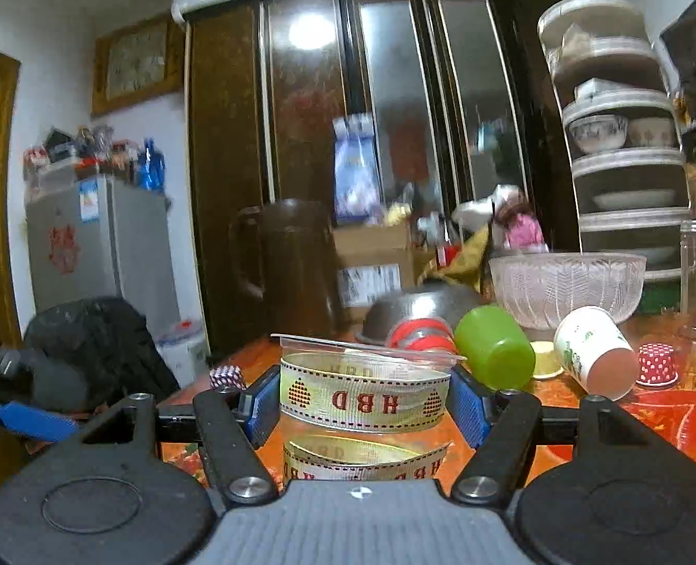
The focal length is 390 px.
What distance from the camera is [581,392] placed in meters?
0.292

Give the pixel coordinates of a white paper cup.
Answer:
(594,352)

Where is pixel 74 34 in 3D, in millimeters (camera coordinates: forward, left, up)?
(1484, 1612, 1427)

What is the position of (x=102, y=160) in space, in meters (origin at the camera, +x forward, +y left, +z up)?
(1.280, 0.992, 0.485)

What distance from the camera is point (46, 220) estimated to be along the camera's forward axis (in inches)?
48.01

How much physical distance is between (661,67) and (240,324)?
1.374 meters

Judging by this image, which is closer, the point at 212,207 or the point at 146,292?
the point at 212,207

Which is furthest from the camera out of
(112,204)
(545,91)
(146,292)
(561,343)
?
(146,292)

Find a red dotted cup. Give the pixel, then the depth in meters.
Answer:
[657,363], 0.255 meters

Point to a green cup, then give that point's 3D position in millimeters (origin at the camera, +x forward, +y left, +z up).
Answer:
(495,347), at (317, -127, -57)

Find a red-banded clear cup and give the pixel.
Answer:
(421, 334)

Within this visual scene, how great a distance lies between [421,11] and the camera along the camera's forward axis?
1.183 meters

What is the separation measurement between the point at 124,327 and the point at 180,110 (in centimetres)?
127.0

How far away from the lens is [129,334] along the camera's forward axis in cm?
102.4

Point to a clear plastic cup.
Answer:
[364,391]

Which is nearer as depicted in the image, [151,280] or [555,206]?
[555,206]

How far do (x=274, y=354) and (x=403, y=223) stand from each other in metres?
0.374

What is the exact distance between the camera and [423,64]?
1204 mm

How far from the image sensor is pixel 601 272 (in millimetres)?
400

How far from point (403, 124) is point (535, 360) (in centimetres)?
107.2

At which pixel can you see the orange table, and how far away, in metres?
[685, 418], 0.194 metres

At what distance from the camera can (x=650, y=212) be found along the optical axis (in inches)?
18.13

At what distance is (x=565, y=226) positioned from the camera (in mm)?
1204
